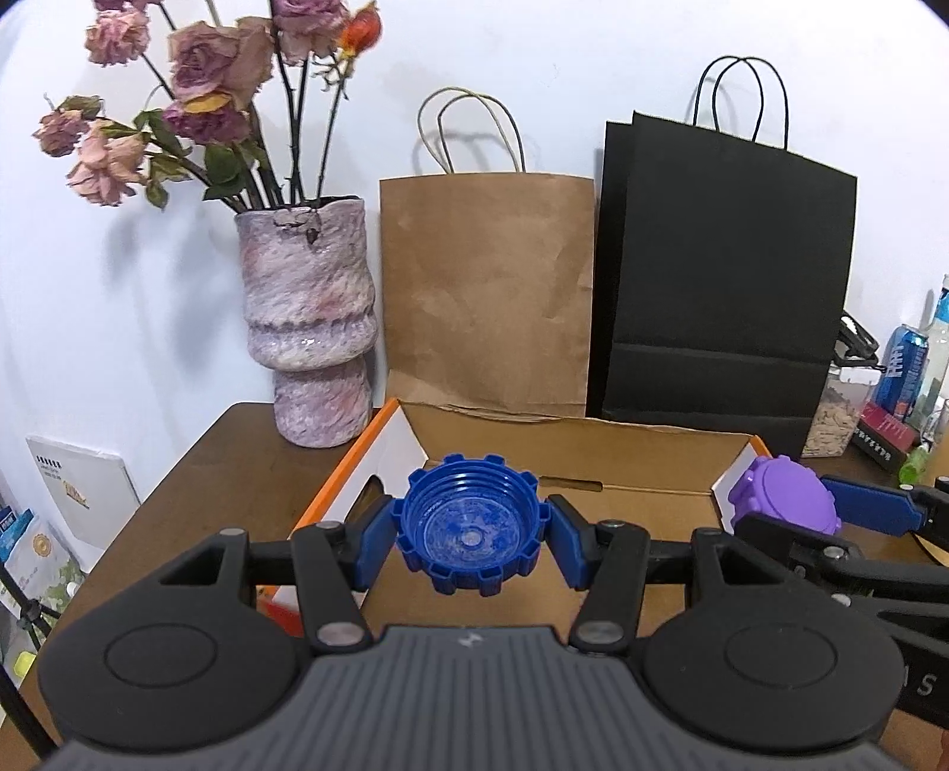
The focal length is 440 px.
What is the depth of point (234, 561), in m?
0.08
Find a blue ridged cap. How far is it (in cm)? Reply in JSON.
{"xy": [473, 525], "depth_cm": 14.3}
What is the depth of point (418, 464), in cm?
38.4
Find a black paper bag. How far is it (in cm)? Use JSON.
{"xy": [721, 285], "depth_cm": 32.7}
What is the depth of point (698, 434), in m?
0.34
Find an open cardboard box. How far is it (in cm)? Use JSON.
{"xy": [570, 442], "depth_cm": 36.6}
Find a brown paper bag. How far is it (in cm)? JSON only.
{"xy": [487, 291], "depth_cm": 38.9}
